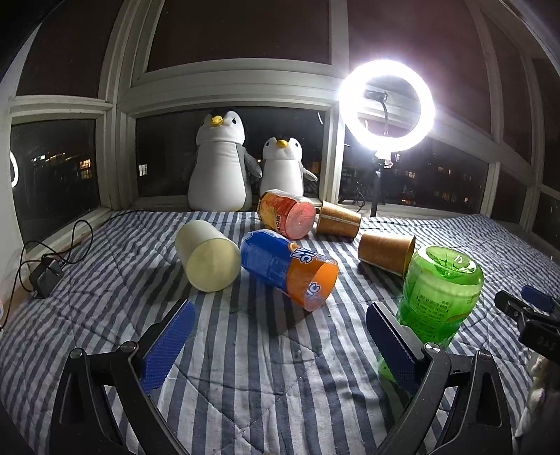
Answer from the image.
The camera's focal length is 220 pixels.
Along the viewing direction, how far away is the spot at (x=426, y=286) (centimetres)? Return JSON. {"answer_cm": 11.7}
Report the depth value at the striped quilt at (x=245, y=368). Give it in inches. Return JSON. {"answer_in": 6.5}
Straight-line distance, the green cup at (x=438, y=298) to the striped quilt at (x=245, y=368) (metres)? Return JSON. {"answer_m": 0.163}
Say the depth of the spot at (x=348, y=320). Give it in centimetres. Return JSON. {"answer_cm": 22.7}
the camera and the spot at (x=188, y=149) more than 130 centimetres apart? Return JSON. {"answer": false}
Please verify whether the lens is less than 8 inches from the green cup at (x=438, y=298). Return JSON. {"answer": true}
